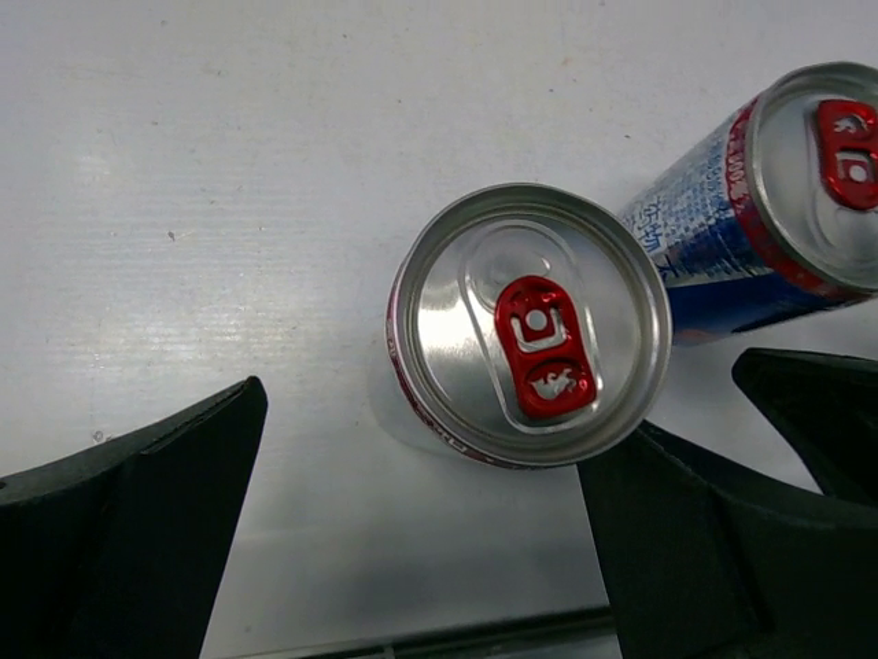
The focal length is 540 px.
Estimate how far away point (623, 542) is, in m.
0.108
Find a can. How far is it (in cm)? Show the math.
Location: (528, 315)
Endpoints: (387, 326), (670, 326)
Apparent size = 670 - 387 = 283 px
Actual size ~ 5.1 cm
Depth = focal length * actual size / apparent size = 540 * 5.1 / 283 = 9.7 cm
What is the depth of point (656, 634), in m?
0.092
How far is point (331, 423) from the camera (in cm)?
21.5
